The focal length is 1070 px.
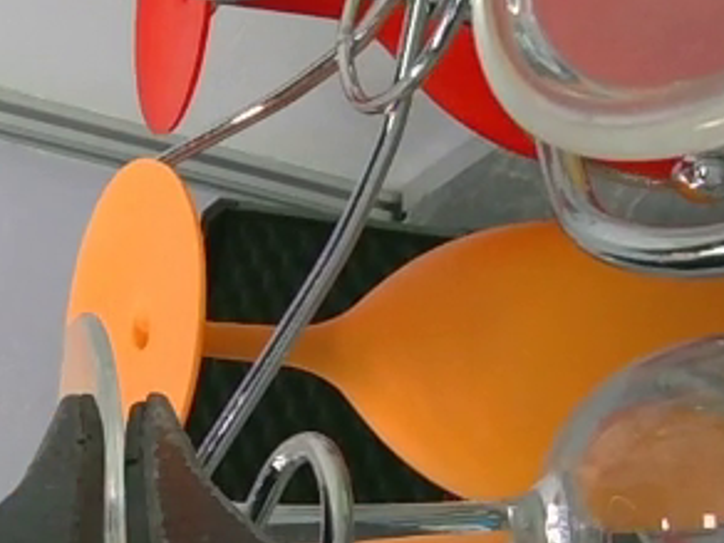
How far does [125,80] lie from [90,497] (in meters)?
0.72

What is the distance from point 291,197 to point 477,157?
0.17 m

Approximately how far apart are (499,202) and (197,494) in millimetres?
676

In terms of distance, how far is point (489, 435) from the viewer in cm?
25.5

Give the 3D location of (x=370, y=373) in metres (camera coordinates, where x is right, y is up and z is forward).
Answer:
(0.001, -0.024, 0.257)

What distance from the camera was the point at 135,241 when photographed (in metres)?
0.23

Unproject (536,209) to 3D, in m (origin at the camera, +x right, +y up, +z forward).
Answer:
(0.107, 0.039, 0.723)

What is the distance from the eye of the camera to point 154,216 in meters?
0.23

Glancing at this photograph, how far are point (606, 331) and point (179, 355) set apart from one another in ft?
0.35

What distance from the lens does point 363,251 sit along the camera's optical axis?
0.69 m

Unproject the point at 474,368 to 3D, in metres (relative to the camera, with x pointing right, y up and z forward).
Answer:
(0.024, -0.022, 0.255)

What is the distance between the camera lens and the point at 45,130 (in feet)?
2.67

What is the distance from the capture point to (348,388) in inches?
10.26

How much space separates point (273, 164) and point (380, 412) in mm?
660

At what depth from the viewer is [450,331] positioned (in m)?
0.26

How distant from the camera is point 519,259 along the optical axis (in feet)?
0.88

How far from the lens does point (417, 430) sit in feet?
0.85
